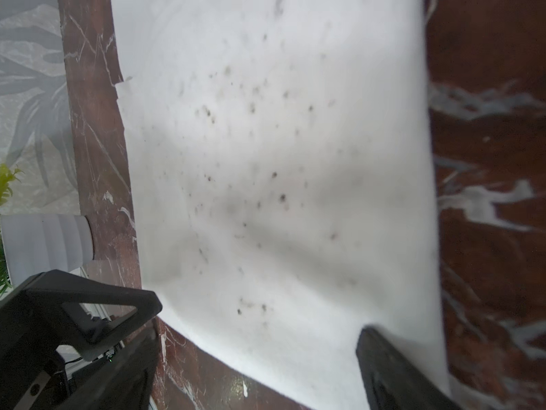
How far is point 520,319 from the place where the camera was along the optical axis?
0.235ft

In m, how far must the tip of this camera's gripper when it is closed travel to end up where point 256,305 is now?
0.04

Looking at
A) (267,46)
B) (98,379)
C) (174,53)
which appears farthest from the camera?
(174,53)

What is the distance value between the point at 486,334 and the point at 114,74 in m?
0.34

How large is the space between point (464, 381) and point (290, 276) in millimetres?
67

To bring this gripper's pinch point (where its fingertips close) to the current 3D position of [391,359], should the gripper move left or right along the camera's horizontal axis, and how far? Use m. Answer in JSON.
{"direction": "right", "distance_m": 0.046}

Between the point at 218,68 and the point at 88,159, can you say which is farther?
the point at 88,159

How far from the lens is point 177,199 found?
169 mm

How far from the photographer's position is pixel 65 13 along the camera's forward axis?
1.135ft

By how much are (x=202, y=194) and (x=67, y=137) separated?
21.47 inches

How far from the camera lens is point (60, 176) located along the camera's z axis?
48.6 cm

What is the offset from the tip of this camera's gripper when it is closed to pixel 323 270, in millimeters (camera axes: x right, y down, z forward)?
(30, -25, 7)

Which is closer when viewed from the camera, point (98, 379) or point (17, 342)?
point (98, 379)

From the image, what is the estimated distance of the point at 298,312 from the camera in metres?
0.11

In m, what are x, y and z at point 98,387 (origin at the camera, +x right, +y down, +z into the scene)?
(-0.049, 0.048, 0.060)

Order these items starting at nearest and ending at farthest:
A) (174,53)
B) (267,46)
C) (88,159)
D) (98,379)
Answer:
(98,379)
(267,46)
(174,53)
(88,159)

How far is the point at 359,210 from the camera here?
90 mm

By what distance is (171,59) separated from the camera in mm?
148

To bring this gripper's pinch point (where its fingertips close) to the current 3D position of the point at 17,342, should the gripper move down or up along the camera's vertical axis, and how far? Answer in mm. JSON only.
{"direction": "down", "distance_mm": 24}

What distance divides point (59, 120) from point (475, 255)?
676 millimetres

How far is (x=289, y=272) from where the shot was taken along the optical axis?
112 millimetres

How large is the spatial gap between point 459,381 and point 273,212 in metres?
0.09

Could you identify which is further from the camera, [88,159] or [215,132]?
[88,159]

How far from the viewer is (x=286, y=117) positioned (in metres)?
0.10

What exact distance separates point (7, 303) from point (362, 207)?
7.67 inches

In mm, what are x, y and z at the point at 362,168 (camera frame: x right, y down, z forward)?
(32, -12, 87)

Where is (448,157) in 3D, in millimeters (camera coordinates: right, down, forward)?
(54, -14, 77)
